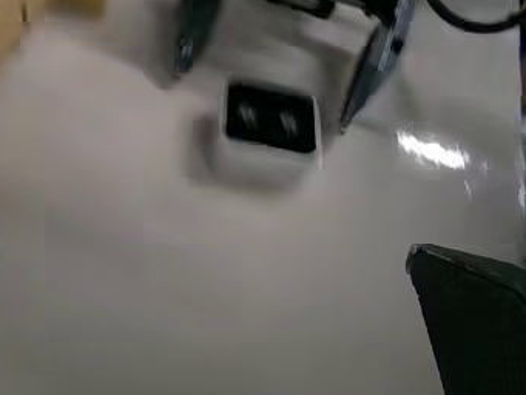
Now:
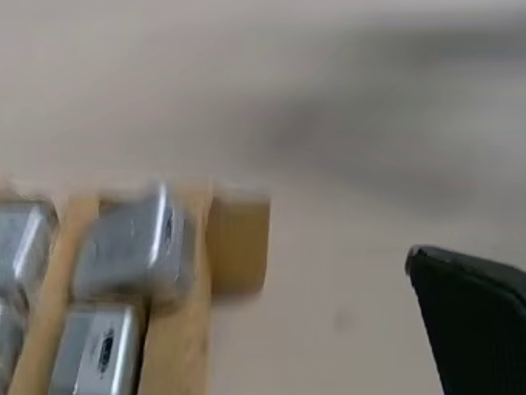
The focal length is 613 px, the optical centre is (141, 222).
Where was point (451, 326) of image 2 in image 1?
on the gripper
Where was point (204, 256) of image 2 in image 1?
out of view
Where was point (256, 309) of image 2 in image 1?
[88, 23]
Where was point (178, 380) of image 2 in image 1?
out of view
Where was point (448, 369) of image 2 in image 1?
on the gripper
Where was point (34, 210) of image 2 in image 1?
out of view
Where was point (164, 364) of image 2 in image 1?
out of view
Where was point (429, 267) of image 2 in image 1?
on the gripper
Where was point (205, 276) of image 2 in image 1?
out of view
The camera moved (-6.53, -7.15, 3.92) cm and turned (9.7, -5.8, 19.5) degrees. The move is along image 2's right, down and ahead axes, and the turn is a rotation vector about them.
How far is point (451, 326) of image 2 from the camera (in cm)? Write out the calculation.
In image 1: it moves with the camera, so can't triangulate
Depth ≈ 8.8 cm
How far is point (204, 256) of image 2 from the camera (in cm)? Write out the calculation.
In image 1: out of view, so can't triangulate
Depth ≈ 24.1 cm
